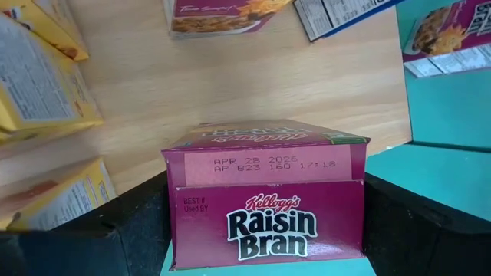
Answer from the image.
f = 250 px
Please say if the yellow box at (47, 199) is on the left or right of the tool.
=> Left.
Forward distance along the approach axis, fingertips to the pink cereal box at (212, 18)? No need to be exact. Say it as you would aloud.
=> Eight centimetres.
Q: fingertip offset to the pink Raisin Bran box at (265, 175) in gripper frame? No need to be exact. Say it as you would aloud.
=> Zero centimetres to the left, one centimetre up, two centimetres back.
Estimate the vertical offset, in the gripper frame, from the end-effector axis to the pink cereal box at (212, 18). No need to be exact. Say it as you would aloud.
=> Seven centimetres up.
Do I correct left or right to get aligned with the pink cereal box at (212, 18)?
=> Left.
